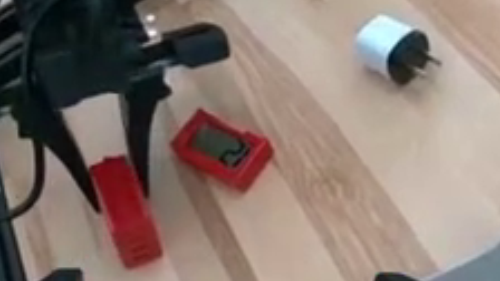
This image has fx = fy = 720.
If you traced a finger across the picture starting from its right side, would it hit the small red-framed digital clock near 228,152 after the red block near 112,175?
No.
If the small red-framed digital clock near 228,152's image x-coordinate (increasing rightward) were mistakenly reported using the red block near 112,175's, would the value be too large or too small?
Too small.
